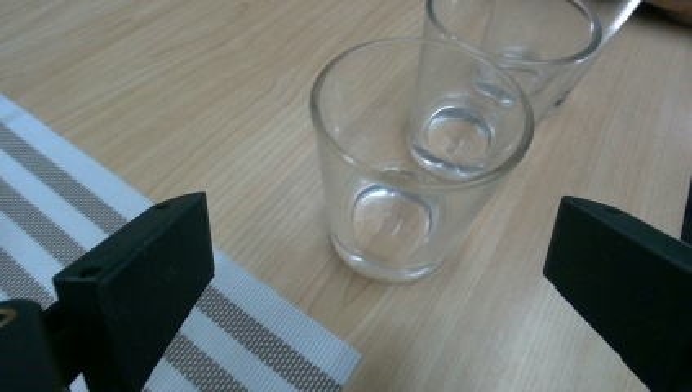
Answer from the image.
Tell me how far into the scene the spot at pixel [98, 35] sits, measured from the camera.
Around 28.1 cm.
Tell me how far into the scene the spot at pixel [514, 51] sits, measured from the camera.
Around 20.2 cm.
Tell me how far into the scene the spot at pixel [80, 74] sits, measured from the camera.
Around 25.3 cm.
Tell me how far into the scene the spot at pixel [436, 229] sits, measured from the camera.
Around 12.6 cm.
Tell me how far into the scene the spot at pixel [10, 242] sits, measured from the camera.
Around 17.8 cm.
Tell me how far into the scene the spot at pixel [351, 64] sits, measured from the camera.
Around 13.4 cm.
